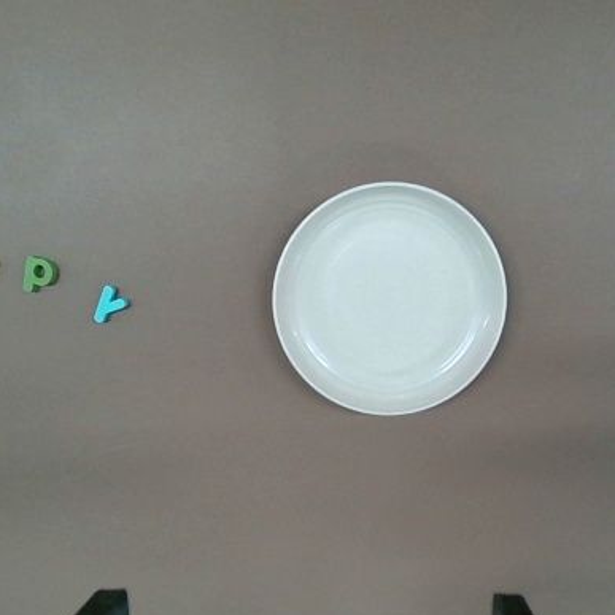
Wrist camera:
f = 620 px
1. Looking down the gripper's axis, how far ahead of the tips is the beige plate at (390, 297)? Report lengths in inches. Digits only.
15.4
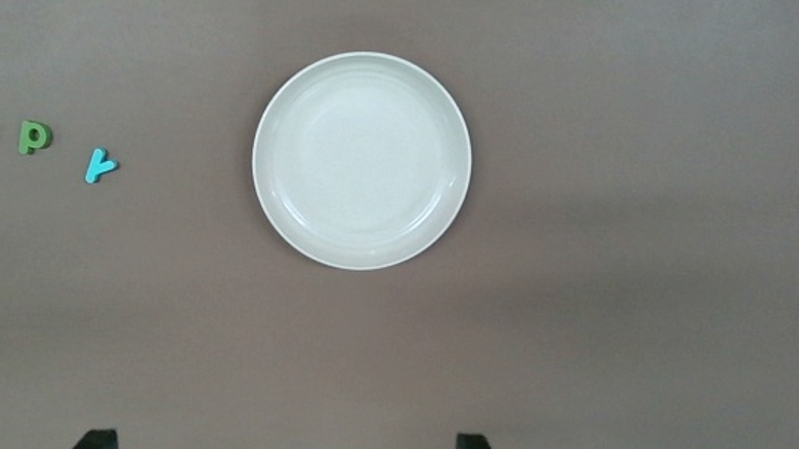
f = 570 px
2. Looking down the gripper's axis, how far ahead of the tips is the beige plate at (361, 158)? Report lengths in inches. Digits only.
15.2
